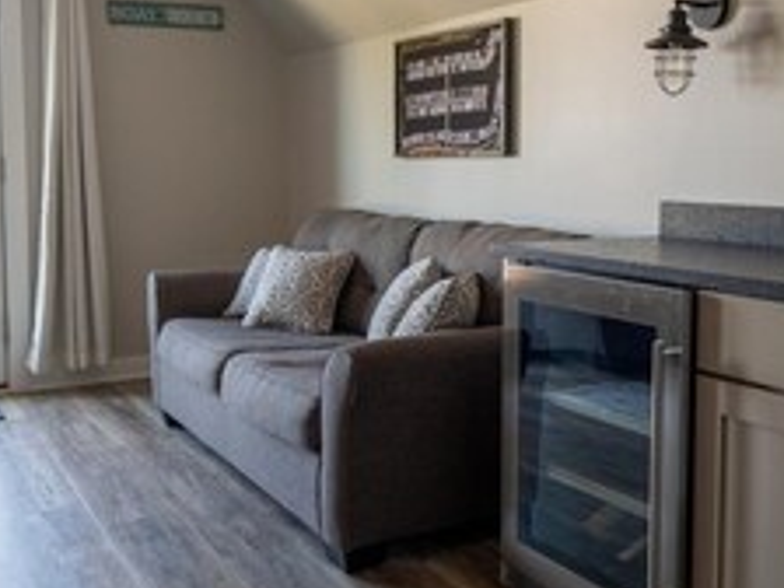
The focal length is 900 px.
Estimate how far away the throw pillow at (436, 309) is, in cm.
287.3
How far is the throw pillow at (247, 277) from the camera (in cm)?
388.3
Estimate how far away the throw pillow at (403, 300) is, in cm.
314.6
